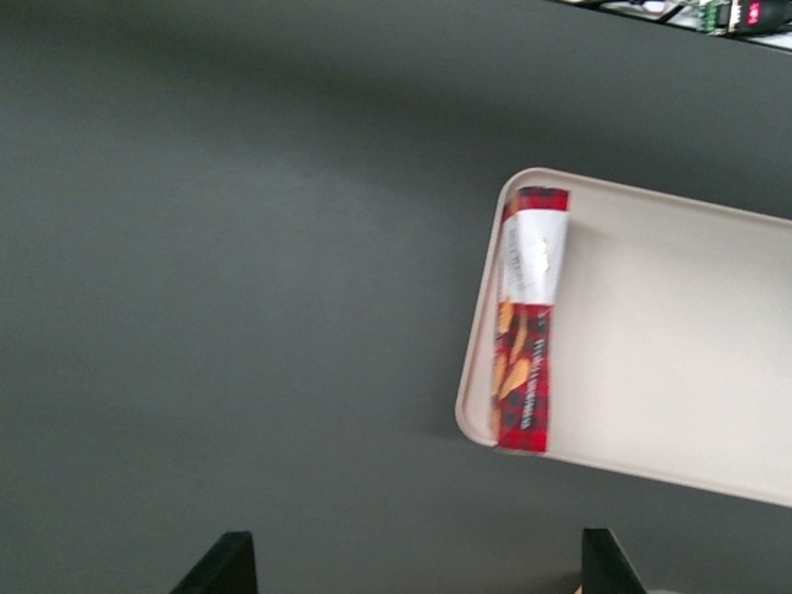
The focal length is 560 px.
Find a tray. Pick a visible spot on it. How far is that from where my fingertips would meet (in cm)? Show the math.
Where the fingertips would meet: pixel (414, 535), depth ~ 16.3 cm
Tray: pixel (711, 348), depth ~ 53.7 cm
Forward = object depth - fingertip depth = 53.7 - 16.3 = 37.4 cm
Right of the fingertips ~ 25.8 cm
Down from the fingertips ~ -5.9 cm
Straight-line distance = sqrt(forward**2 + right**2 + down**2) = sqrt(37.4**2 + 25.8**2 + (-5.9)**2) = 45.8 cm
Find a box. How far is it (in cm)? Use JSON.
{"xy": [529, 339], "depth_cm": 43.9}
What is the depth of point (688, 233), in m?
0.528
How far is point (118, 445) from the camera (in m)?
0.560
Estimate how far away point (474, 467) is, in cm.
55.4
